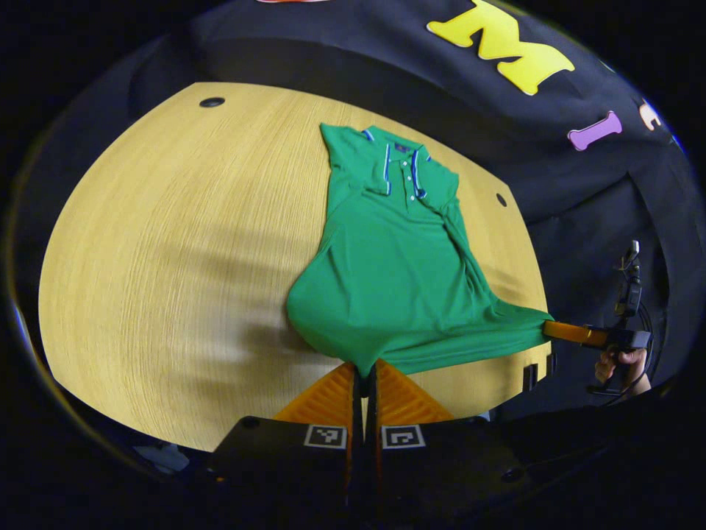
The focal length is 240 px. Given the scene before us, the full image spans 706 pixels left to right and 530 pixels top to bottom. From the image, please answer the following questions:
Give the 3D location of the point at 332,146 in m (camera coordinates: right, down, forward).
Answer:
(-0.034, -0.202, 0.312)

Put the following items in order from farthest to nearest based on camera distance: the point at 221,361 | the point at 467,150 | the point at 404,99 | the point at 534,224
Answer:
1. the point at 534,224
2. the point at 467,150
3. the point at 404,99
4. the point at 221,361

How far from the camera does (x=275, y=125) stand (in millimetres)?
294

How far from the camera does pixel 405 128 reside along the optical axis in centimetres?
46.3

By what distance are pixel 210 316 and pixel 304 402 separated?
14.5cm

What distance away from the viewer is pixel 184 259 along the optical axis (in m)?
0.188

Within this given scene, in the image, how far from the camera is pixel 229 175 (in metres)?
0.236

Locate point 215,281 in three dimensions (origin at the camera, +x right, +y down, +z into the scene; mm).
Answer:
(-131, 17, 197)

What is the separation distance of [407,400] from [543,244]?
3.277 feet

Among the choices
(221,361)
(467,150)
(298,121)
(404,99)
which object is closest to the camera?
(221,361)

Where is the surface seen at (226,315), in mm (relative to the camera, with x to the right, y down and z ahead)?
(-118, 52, 191)

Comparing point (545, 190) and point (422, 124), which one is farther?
point (545, 190)

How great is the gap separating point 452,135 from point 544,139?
10.56 inches

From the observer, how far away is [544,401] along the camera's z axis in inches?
27.15

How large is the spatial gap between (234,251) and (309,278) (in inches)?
3.29

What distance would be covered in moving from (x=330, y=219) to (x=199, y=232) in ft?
0.497

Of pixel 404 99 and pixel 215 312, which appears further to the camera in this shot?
pixel 404 99

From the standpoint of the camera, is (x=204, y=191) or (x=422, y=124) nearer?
(x=204, y=191)

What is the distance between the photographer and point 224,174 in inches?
9.21

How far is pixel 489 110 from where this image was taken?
13.88 inches

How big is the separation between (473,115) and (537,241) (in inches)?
26.51

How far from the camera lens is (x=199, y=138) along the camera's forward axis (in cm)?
23.0

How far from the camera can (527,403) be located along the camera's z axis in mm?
782
